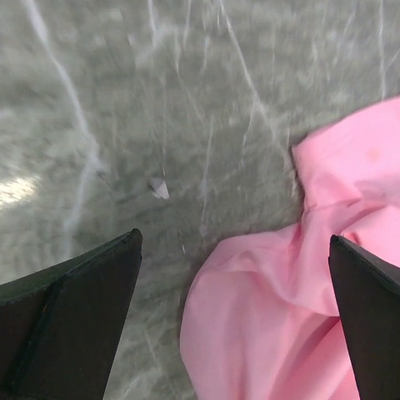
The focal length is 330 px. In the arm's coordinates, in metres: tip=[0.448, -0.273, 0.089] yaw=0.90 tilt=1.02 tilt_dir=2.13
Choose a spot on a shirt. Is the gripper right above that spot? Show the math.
Shirt: pixel (315, 277)
Where the gripper would land: (189, 234)
Error right in the image: about 0.077 m
Error up in the image: about -0.027 m
Image right, in the arm's axes = (cos(yaw), sin(yaw)) = (cos(0.90), sin(0.90)) = (0.622, 0.783)
Image up, in the arm's axes = (-sin(yaw), cos(yaw)) = (-0.783, 0.622)
Move = error right * image right + error up * image up = 0.077 * (0.622, 0.783) + (-0.027) * (-0.783, 0.622) = (0.069, 0.043) m
Target = tip + move = (0.448, -0.273) + (0.069, 0.043) = (0.517, -0.230) m
Length of the move = sqrt(0.069^2 + 0.043^2) = 0.081 m
Lined up (within 0.02 m)? 0.081 >= 0.02, so no
